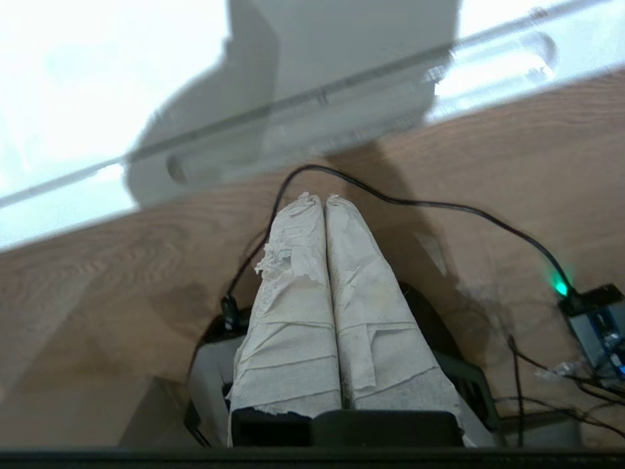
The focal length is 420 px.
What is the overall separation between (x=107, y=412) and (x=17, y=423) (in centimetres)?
32.0

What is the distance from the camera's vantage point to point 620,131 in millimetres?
694

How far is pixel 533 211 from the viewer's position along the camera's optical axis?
77.4 cm

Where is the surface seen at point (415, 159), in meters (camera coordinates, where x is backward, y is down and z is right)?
(-0.752, -0.132, 0.177)

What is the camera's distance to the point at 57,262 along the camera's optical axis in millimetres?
968

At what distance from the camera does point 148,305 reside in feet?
3.28

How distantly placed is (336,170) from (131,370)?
0.81 metres

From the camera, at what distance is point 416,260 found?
849mm

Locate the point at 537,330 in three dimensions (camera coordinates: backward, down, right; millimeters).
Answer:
(-890, 197, 459)

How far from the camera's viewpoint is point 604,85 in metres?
0.66

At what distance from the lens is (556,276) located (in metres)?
0.83

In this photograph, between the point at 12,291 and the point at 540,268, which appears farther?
the point at 12,291

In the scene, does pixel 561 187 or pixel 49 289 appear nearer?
pixel 561 187

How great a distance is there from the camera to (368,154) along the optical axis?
29.94 inches

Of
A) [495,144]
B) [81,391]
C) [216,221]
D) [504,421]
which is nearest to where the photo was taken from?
[495,144]

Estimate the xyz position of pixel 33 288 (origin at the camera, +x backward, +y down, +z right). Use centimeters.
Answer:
(-101.9, 13.8, -70.9)

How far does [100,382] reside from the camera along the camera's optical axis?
1165 mm

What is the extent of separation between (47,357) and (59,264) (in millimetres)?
360

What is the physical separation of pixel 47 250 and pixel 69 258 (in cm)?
5.7

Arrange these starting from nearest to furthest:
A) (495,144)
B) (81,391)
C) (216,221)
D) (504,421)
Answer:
(495,144) < (216,221) < (504,421) < (81,391)

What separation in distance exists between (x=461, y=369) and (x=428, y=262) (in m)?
0.23

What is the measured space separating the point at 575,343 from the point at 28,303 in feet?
4.23

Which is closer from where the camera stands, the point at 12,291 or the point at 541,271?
the point at 541,271
